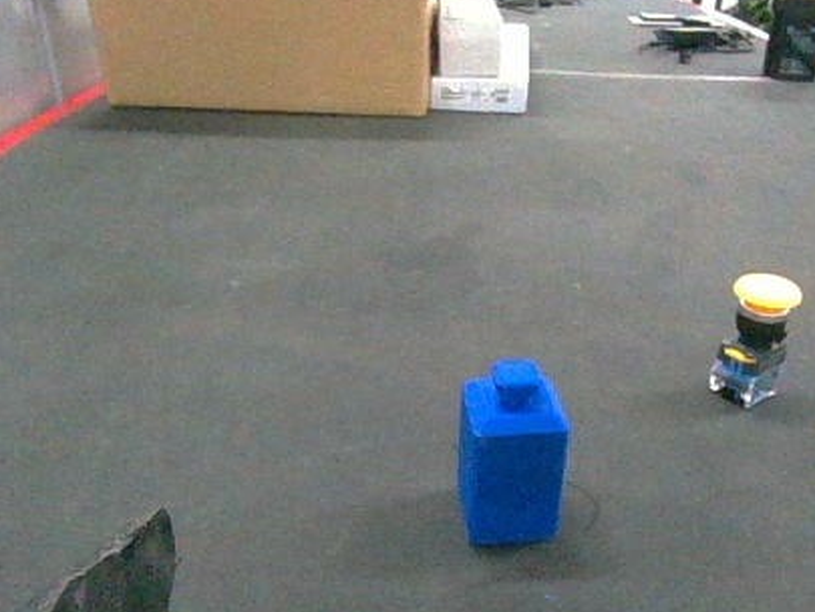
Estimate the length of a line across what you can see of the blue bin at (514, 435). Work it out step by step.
Physical span ≈ 9.3 cm
Opposite edges: (514, 359), (514, 542)
Apparent span = 542 - 359 = 183 px
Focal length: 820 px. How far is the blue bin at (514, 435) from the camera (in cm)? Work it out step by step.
Distance = focal length × physical span / apparent span = 820 × 9.3 / 183 = 41.7 cm
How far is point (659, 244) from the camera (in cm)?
76.5
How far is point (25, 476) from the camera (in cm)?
45.5
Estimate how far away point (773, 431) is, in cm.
49.8
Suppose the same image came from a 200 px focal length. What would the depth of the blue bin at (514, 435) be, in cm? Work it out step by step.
Distance = focal length × physical span / apparent span = 200 × 9.3 / 183 = 10.2 cm
